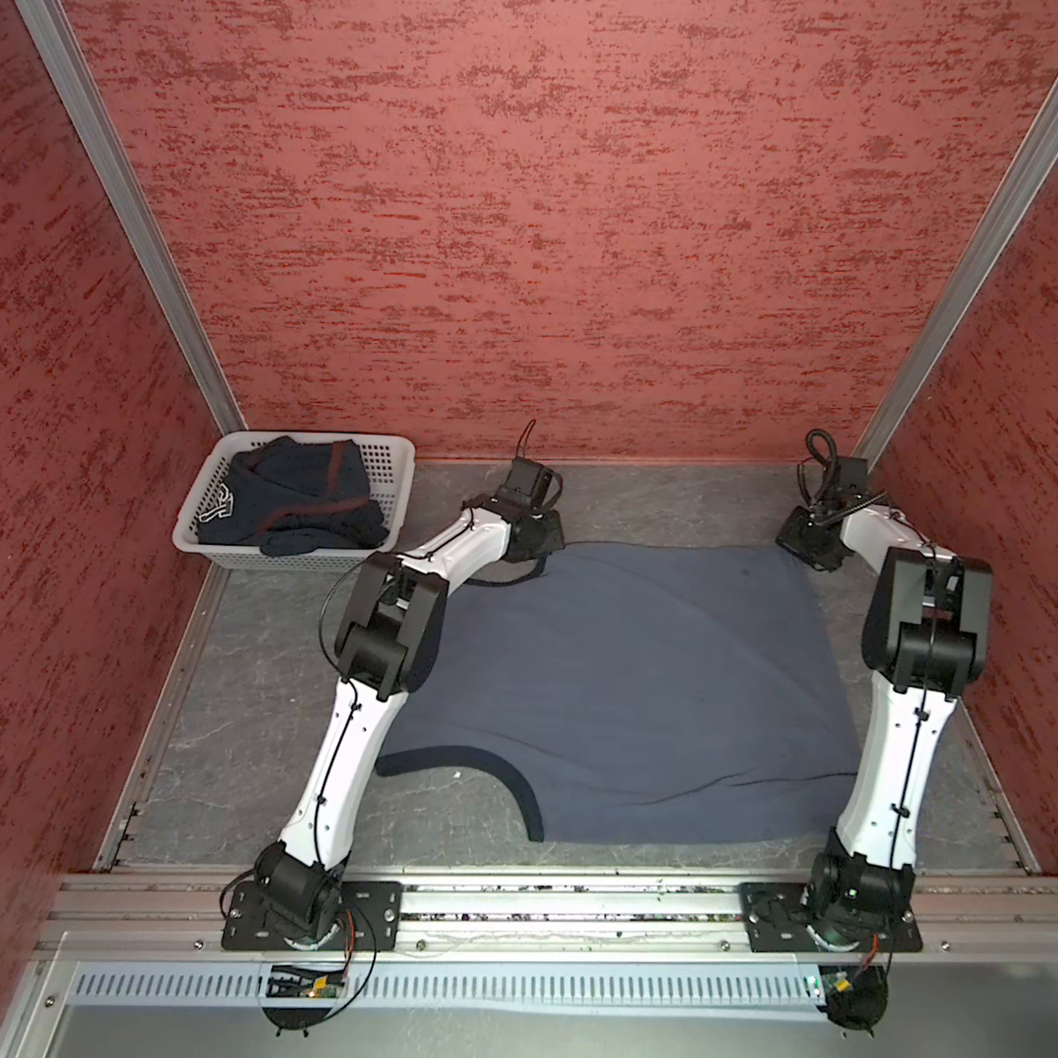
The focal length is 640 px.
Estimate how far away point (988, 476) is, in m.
0.94
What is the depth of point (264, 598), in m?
1.04
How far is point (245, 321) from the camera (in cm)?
103.8
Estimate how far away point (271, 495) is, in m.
1.06
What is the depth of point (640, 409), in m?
1.17
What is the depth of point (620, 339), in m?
1.05
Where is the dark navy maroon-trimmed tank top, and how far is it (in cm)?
(283, 495), 107.0 cm
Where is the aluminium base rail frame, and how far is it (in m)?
(1006, 919), 0.776 m
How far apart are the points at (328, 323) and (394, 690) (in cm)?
65.5
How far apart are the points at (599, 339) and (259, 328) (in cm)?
56.0
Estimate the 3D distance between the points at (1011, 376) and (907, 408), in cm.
24.2
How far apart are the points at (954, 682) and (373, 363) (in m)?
0.93
